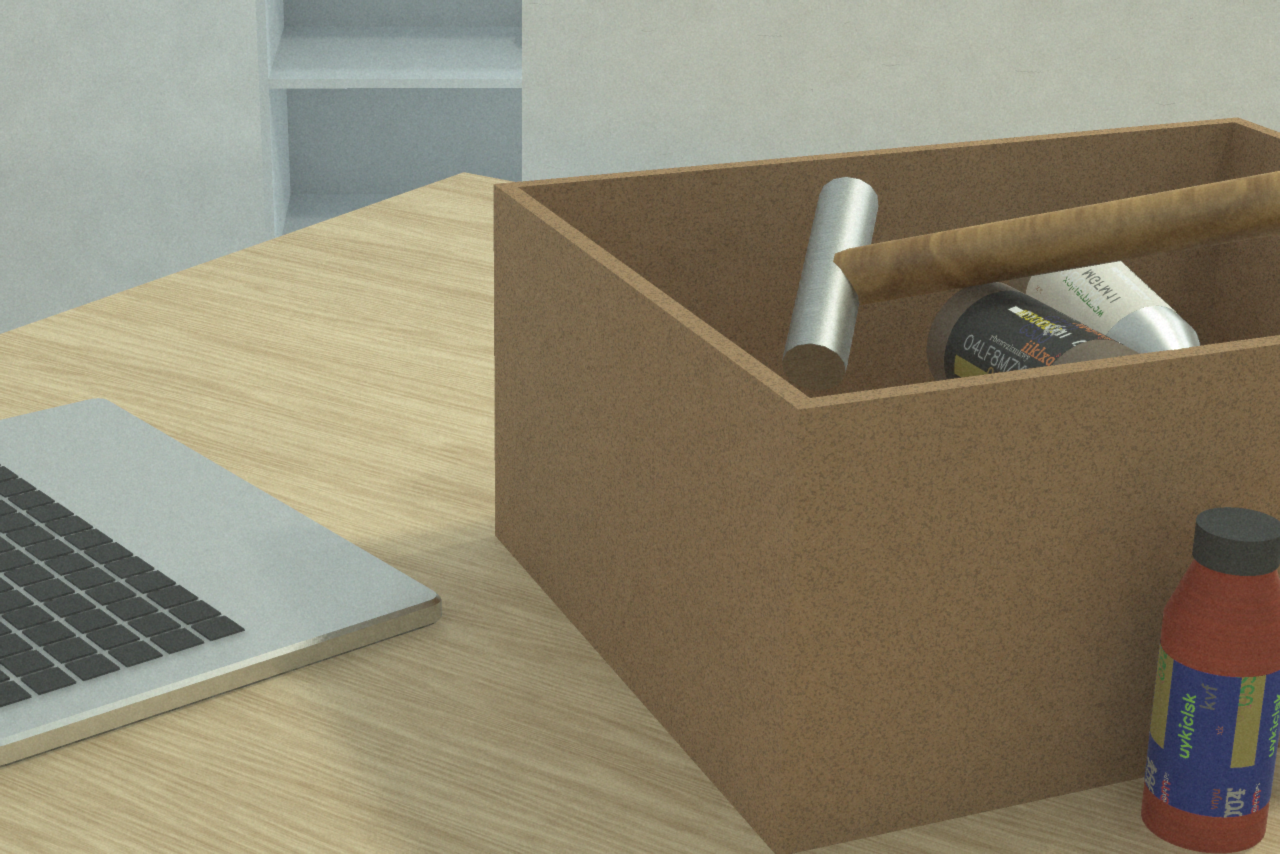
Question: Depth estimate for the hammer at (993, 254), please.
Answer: approximately 0.937 m

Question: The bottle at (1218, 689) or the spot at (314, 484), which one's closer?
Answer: the bottle at (1218, 689)

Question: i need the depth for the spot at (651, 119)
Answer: approximately 1.685 m

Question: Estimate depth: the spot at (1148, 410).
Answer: approximately 0.798 m

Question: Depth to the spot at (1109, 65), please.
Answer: approximately 1.482 m

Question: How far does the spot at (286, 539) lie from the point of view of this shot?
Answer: approximately 1.020 m

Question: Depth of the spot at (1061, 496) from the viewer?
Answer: approximately 0.796 m

